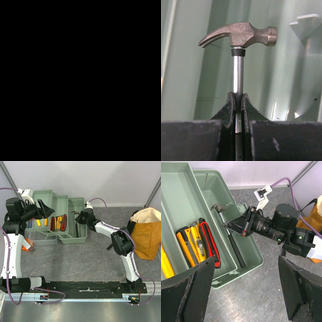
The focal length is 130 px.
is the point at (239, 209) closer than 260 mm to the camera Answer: No
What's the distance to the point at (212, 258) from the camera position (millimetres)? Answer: ~143 mm
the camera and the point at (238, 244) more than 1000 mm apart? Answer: No
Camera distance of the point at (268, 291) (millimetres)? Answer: ~567 mm
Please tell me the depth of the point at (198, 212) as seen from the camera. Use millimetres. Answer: ~424 mm
